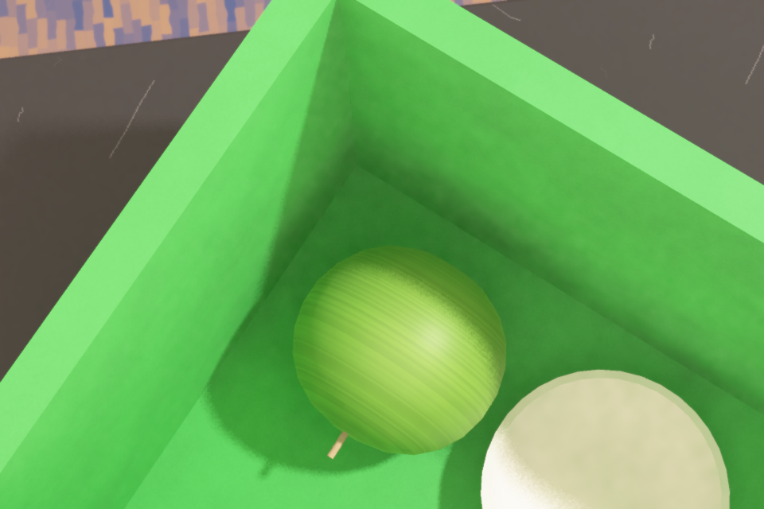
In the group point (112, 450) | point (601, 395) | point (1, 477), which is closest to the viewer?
point (1, 477)

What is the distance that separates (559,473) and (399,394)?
9.2 cm

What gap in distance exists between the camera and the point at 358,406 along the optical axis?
45.4 centimetres

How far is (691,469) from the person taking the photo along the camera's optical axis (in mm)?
500

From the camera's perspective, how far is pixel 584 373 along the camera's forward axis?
498 millimetres

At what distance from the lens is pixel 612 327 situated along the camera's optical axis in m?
0.52

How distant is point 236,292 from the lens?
476mm

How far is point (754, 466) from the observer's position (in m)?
0.51

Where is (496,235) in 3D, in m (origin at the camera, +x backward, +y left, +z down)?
(-0.512, -0.043, -0.007)

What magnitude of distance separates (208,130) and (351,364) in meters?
0.11

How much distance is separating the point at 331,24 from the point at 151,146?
17.5 cm

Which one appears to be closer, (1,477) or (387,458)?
(1,477)

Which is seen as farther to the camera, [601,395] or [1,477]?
[601,395]

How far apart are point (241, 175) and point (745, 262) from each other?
147 millimetres

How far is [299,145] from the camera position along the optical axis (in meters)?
0.44

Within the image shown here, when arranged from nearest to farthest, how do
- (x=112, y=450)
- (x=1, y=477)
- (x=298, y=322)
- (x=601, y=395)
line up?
(x=1, y=477), (x=112, y=450), (x=298, y=322), (x=601, y=395)

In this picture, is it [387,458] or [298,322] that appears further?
[387,458]

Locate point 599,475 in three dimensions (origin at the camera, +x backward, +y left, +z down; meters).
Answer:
(-0.507, -0.082, 0.083)

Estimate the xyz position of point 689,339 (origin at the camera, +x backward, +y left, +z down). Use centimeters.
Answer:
(-48.3, -11.0, 3.1)

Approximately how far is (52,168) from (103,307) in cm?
20.2

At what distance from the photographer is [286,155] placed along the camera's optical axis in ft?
1.41

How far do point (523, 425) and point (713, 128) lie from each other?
0.483 ft

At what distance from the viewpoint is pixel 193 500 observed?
51.1cm
